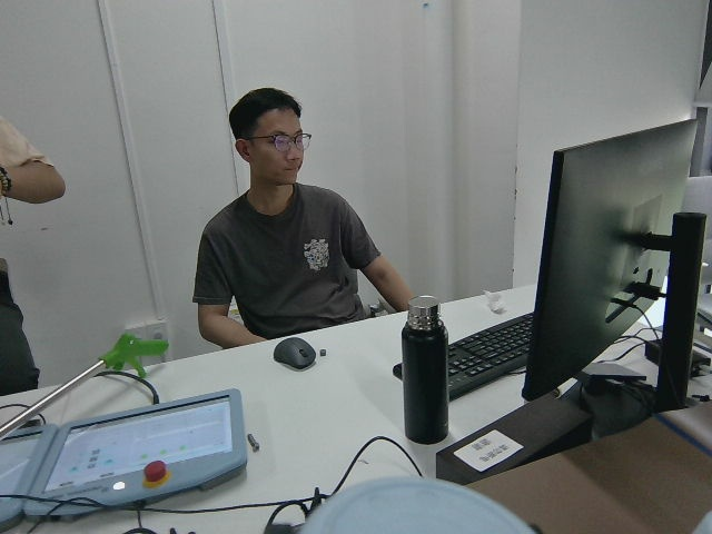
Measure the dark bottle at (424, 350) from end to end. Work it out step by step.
Physical span: about 23.1 cm
Edge pixels: (424, 296), (424, 443)
Apparent span = 443 - 296 = 147 px
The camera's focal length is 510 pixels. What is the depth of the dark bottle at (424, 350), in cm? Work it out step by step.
Depth = focal length * physical span / apparent span = 510 * 23.1 / 147 = 80.1 cm
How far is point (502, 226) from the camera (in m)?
2.072
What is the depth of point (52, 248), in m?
2.058
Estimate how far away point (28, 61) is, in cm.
187.7
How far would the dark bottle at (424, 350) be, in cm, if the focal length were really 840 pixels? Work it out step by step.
Depth = focal length * physical span / apparent span = 840 * 23.1 / 147 = 132.0 cm
